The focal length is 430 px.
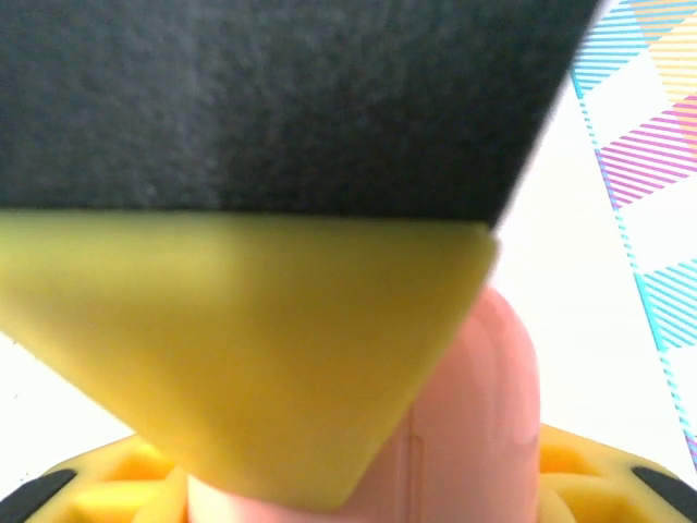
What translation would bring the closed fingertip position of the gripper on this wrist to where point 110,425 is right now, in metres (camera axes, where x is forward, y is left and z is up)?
(0.137, 0.128, -0.053)

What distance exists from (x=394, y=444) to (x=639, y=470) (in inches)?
1.45

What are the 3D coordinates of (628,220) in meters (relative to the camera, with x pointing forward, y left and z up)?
(0.515, -0.347, 0.051)

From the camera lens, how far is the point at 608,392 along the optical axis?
0.396 meters

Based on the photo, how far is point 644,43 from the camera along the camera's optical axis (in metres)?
0.520

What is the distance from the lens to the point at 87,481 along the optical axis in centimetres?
6.1

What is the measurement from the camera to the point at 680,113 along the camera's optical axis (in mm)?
477

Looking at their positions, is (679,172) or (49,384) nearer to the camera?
(49,384)

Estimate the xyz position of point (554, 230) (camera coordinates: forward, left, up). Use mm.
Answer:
(445, -221, 34)

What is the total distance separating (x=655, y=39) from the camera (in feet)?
1.670

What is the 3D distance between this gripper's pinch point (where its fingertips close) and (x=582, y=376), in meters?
0.373

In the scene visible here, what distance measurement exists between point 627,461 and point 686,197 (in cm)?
52.7

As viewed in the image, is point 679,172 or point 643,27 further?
point 643,27

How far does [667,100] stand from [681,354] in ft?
0.945

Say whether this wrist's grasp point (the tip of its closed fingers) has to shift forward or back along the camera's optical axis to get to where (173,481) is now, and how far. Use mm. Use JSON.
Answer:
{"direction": "back", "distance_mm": 32}

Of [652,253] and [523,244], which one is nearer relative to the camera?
[523,244]

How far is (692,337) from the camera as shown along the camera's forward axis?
0.446m

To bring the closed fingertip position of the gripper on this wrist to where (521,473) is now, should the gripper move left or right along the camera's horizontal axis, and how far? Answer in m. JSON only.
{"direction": "right", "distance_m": 0.022}

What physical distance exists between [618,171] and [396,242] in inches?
23.91

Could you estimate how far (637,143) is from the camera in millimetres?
515

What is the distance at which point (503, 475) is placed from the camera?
0.057m

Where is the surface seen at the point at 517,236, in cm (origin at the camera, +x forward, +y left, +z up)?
(41.8, -17.1, 2.6)

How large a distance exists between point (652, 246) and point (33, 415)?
0.591 meters

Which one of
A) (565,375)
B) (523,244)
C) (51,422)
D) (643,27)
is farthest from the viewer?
(643,27)

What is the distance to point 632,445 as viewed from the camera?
1.266 ft

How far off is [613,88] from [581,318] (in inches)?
13.07

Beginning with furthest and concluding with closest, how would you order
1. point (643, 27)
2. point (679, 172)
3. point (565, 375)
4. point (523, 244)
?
point (643, 27) > point (679, 172) > point (523, 244) > point (565, 375)
